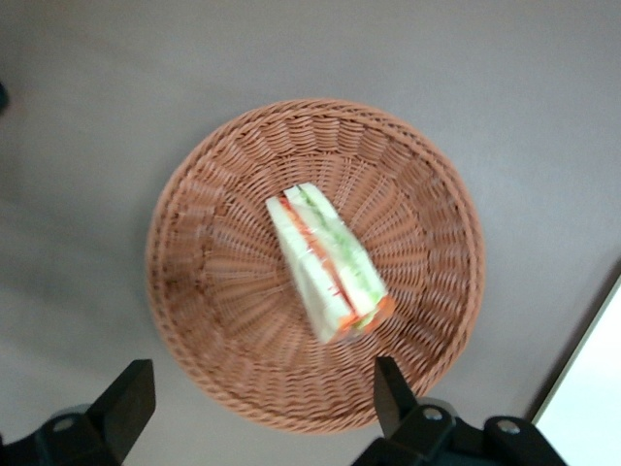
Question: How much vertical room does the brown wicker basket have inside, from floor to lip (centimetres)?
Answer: 4.2

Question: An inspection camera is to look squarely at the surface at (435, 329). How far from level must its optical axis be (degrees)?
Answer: 33

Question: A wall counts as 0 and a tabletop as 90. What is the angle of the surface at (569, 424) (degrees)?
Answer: 89

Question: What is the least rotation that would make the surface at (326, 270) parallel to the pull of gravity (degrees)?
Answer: 38

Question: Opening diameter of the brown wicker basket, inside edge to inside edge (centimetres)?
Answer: 27.3

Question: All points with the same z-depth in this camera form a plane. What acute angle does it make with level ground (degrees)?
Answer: 7

